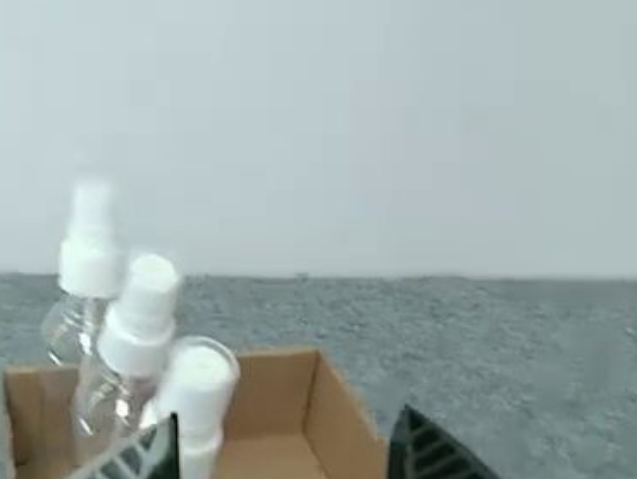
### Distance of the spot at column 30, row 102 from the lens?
About 46.3 cm.

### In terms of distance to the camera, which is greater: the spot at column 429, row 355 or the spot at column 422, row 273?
The spot at column 422, row 273.

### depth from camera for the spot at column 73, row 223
About 28.8 cm.

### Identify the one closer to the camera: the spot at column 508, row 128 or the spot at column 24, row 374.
The spot at column 24, row 374.

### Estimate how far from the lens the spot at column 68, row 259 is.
About 28.9 cm.

